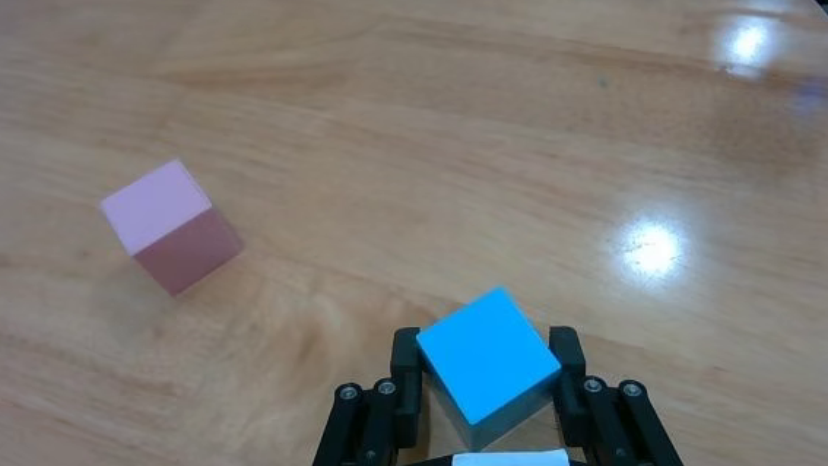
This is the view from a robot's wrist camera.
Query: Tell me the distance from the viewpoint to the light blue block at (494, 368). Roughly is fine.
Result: approx. 0.16 metres
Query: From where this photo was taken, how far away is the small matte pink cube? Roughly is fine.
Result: approx. 0.19 metres
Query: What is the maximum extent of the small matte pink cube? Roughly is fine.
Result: approx. 0.04 metres
